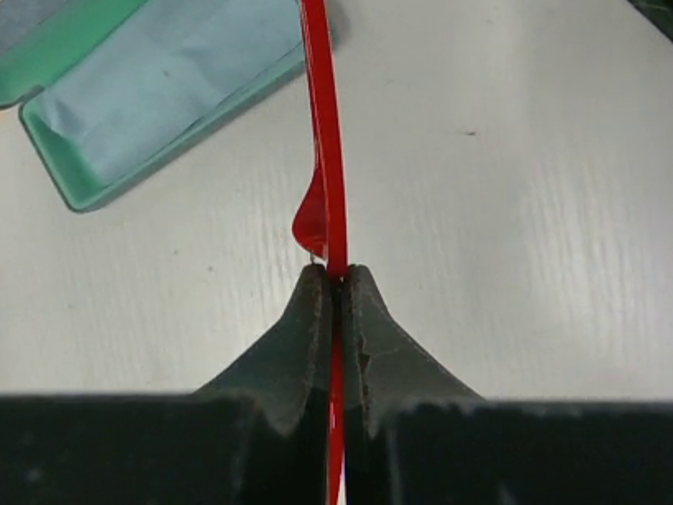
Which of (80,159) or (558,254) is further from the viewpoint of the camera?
(80,159)

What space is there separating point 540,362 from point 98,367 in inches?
9.00

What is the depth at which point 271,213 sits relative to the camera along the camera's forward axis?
0.317 meters

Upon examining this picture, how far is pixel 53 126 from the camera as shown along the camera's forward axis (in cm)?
32.1

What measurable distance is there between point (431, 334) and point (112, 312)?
168 mm

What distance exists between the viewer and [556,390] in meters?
0.297

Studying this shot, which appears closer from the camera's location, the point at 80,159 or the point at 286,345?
the point at 286,345

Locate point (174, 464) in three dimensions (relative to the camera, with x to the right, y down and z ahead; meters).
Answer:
(-0.008, 0.011, 0.033)

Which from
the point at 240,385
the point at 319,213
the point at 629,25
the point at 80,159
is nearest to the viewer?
the point at 240,385

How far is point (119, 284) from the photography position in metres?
0.343

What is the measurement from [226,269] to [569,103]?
18.1cm

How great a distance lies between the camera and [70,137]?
0.329 m

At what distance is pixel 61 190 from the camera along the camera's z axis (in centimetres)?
32.5

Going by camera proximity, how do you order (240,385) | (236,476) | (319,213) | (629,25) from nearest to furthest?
(236,476)
(240,385)
(319,213)
(629,25)

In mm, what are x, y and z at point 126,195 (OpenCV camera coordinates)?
(-109, -30, 335)

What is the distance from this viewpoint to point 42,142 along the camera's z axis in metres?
0.325

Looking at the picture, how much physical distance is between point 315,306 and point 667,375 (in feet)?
0.755

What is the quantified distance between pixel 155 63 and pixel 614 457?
31.8 cm

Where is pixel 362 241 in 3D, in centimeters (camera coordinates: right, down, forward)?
(1.2, -0.5, 30.8)

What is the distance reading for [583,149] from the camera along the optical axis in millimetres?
279

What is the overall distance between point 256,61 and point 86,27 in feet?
0.252

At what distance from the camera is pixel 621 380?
28.9cm
